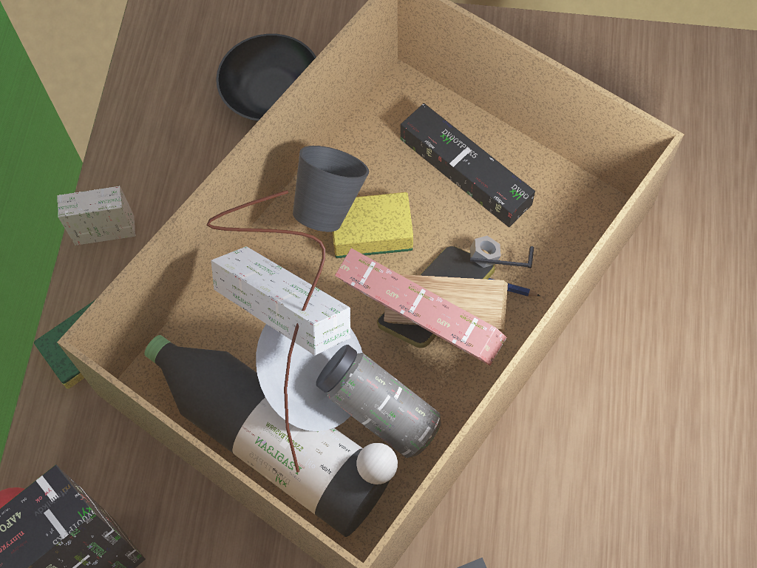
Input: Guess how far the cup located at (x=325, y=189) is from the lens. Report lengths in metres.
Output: 1.27 m.
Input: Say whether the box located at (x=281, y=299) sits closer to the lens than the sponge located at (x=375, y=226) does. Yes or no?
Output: Yes.
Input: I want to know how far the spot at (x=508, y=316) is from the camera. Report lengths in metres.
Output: 1.34 m.
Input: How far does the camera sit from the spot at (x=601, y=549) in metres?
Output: 1.22 m.
